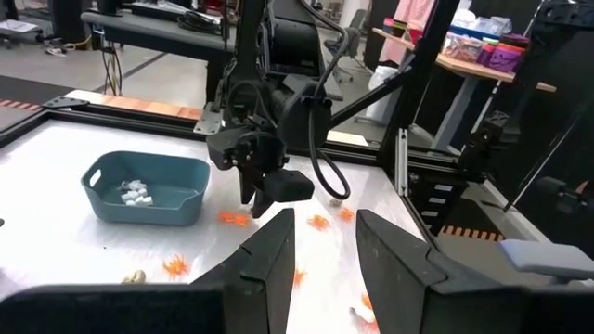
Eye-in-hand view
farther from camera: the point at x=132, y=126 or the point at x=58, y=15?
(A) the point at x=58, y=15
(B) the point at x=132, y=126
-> (A)
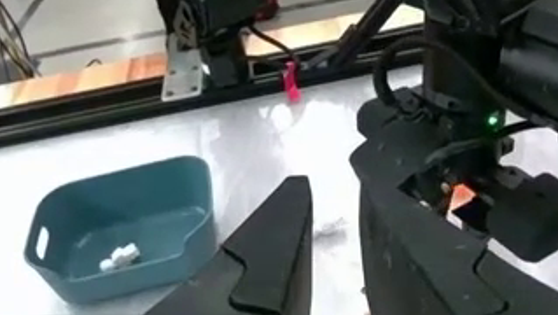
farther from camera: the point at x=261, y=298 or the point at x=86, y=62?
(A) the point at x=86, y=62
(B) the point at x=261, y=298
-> (A)
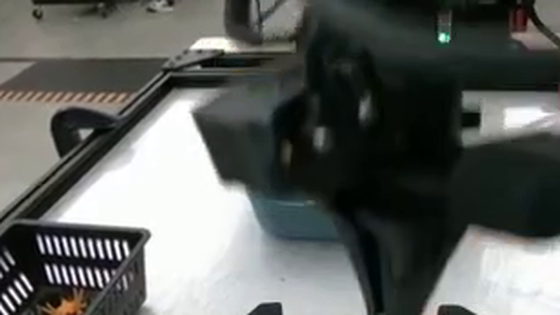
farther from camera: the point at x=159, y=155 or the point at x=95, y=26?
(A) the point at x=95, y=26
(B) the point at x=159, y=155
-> (A)
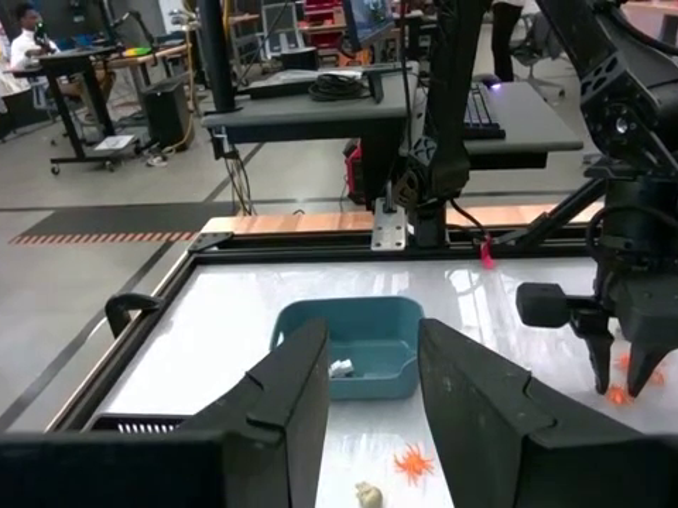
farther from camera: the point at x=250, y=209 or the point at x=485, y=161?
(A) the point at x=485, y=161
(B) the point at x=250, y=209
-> (B)
